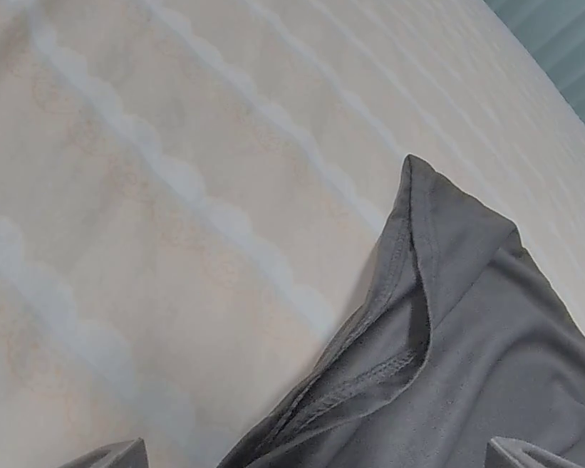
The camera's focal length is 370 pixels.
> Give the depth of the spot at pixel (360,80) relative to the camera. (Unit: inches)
11.0in
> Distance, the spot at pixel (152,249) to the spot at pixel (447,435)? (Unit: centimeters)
16.5cm
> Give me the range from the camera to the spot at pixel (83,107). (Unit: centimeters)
15.3cm
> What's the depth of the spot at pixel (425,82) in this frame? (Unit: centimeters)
34.3cm
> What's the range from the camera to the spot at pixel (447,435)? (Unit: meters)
0.160m
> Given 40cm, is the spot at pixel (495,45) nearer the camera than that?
No
